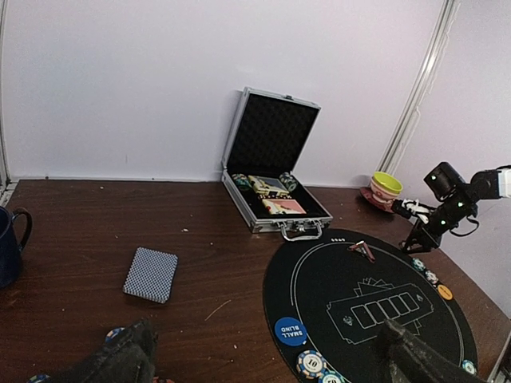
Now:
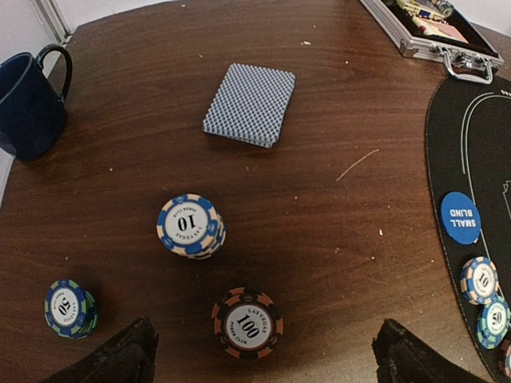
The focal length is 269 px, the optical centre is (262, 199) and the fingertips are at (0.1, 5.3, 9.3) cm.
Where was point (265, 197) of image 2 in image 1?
[163, 332]
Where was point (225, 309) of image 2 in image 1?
out of view
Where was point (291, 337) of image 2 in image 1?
out of view
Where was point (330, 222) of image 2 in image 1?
[203, 343]
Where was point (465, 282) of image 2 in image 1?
[298, 366]
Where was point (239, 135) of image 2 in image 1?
[146, 295]
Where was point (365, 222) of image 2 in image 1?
[224, 342]
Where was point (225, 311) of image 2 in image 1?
out of view
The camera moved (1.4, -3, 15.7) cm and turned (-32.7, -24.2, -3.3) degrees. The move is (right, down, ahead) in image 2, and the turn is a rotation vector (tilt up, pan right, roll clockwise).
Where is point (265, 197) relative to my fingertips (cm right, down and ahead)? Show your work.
Match in image 1: (163, 332)
Lens distortion: too large to triangulate
Estimated depth ≈ 20.3 cm
Right of the camera = (x - centre x) × depth / focal length = (265 - 262) × 20.3 / 269 = 0.2 cm
Down from the camera = (y - centre y) × depth / focal length = (197 - 199) × 20.3 / 269 = -0.2 cm
Offset = (right, down, depth) - fingertips = (0.2, -0.2, 20.3) - (0.1, 5.3, 9.3) = (0.1, -5.5, 11.0) cm
Would the fingertips close on that exact spot? no
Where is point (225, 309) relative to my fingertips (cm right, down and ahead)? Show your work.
Match in image 1: out of view, so can't triangulate
Estimated depth ≈ 14.7 cm
Right of the camera ≈ -2.1 cm
Down from the camera ≈ 6.5 cm
Offset = (right, down, depth) - fingertips = (-2.1, 6.5, 14.7) - (0.1, 5.3, 9.3) = (-2.2, 1.2, 5.4) cm
Would the fingertips close on that exact spot? no
